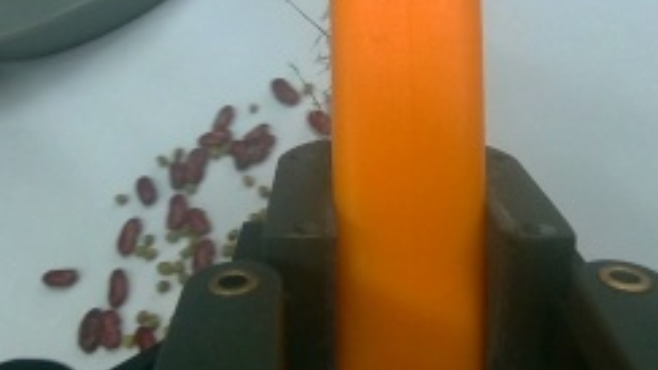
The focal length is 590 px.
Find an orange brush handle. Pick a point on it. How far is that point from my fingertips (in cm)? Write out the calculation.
Where the fingertips would meet: pixel (396, 231), depth: about 11.2 cm
Orange brush handle: pixel (408, 139), depth: about 7.0 cm
Forward = object depth - fingertip depth = 7.0 - 11.2 = -4.2 cm
Right of the fingertips: about -0.2 cm
Down from the fingertips: about -1.3 cm
Distance = sqrt(forward^2 + right^2 + down^2) = sqrt((-4.2)^2 + (-0.2)^2 + (-1.3)^2) = 4.4 cm
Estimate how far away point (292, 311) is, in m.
0.073
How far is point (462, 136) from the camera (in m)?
0.071
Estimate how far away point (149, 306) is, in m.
0.229
